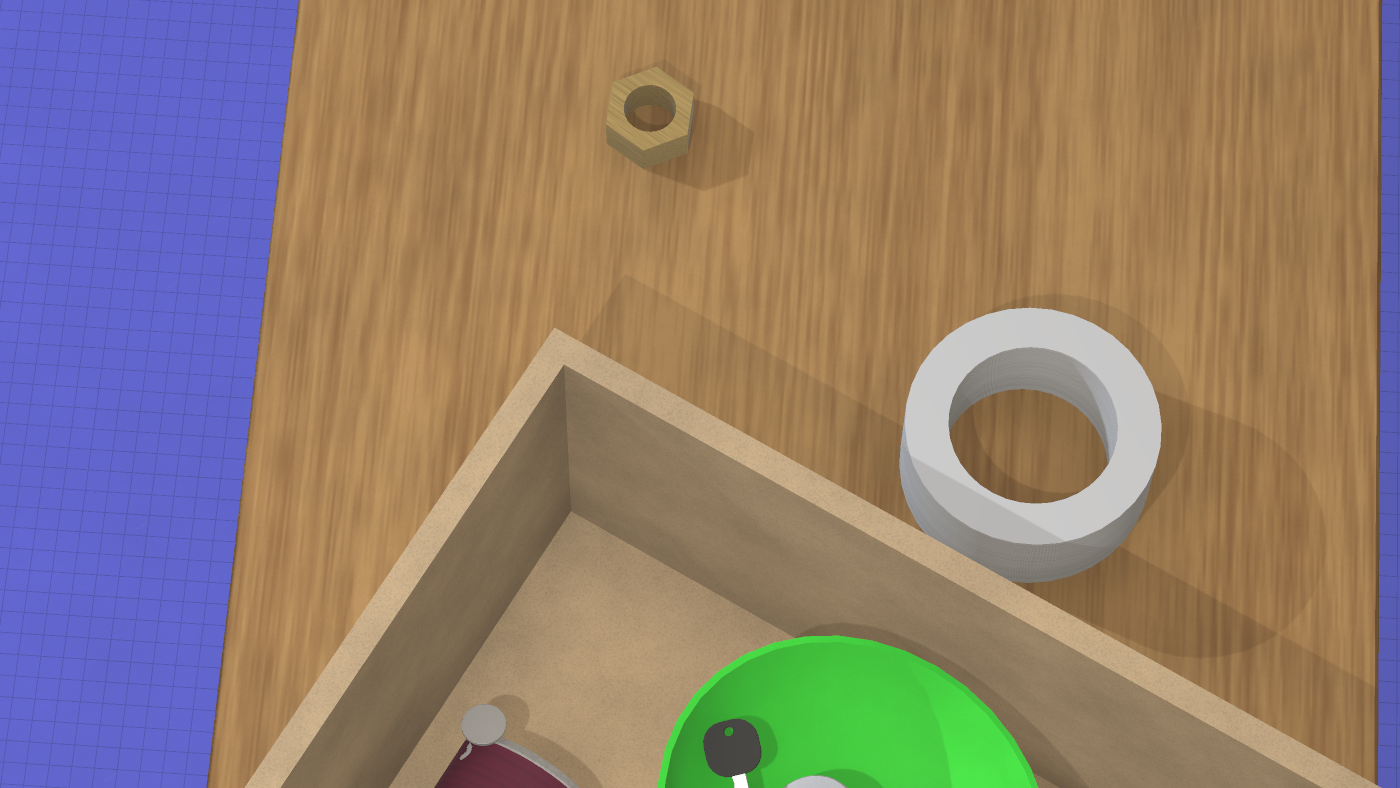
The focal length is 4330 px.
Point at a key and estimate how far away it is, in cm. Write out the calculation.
Position in the image: (732, 750)
Endpoints: (706, 760), (760, 749)
Apparent size = sqrt((760 - 706)^2 + (760 - 749)^2) = 55 px
Real size ≈ 2.3 cm
Depth = focal length * real size / apparent size = 4330 * 2.3 / 55 = 181.1 cm
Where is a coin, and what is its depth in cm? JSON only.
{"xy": [483, 725], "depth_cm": 186.0}
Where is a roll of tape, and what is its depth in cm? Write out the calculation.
Position in the image: (1060, 371)
Endpoints: (906, 409), (1151, 479)
Apparent size = sqrt((1151 - 906)^2 + (479 - 409)^2) = 255 px
Real size ≈ 11.4 cm
Depth = focal length * real size / apparent size = 4330 * 11.4 / 255 = 193.6 cm
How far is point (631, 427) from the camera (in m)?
1.832
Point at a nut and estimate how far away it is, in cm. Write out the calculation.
Position in the image: (643, 94)
Endpoints: (642, 168), (657, 67)
Apparent size = sqrt((657 - 642)^2 + (168 - 67)^2) = 102 px
Real size ≈ 4.9 cm
Depth = focal length * real size / apparent size = 4330 * 4.9 / 102 = 208.0 cm
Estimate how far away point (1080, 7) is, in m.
2.075
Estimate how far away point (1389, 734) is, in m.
2.807
